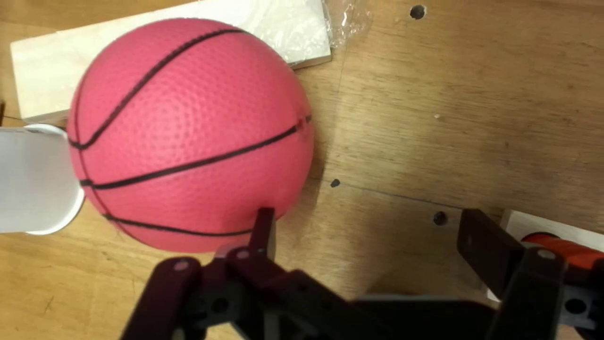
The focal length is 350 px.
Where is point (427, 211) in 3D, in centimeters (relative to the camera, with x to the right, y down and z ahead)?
(7.8, 2.5, 21.9)

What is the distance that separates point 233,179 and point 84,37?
0.17 m

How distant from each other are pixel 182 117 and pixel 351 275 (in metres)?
0.15

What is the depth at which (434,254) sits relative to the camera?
0.22 meters

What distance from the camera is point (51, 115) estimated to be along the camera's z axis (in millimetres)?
242

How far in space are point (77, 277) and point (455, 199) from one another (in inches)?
11.22

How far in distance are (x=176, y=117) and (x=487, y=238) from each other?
128 millimetres

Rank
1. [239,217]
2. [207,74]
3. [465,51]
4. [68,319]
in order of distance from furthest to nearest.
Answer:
[68,319]
[465,51]
[239,217]
[207,74]

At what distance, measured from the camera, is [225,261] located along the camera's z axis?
0.11 metres

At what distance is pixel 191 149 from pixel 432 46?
6.59 inches

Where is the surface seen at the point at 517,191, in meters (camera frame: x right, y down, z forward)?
(0.129, 0.012, 0.208)

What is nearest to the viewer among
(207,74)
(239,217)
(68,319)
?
(207,74)

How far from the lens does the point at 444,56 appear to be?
21.7 cm

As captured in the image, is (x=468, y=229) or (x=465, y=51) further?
(x=465, y=51)

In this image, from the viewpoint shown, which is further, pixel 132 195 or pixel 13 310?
pixel 13 310

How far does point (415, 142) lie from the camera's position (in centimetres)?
22.0

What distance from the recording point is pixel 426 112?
0.22 meters

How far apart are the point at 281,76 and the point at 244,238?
0.08m

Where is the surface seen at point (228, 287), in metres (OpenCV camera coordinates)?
(-0.024, 0.037, 0.111)

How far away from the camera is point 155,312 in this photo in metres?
0.09

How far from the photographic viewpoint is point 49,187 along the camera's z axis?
24.5cm

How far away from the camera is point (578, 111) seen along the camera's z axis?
0.20m

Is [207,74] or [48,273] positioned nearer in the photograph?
[207,74]
